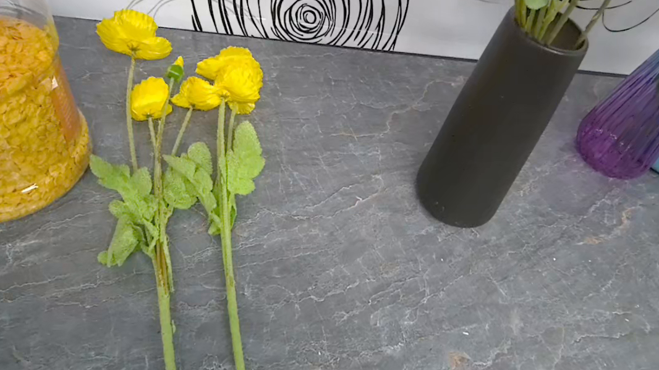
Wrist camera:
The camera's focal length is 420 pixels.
Please work out how wide the black vase at pixel column 521, row 78 is. Reply in plain English.
=> About 8.1 centimeters.
Which object, the purple vase at pixel column 628, row 130 or the black vase at pixel column 521, row 78, has more distance to the camera? Reply in plain English.
=> The purple vase is deeper.
What distance is there between the purple vase at pixel column 628, row 130 and the fuzzy stem at pixel column 224, row 191? Reply in plain English.
=> roughly 50.2 centimeters
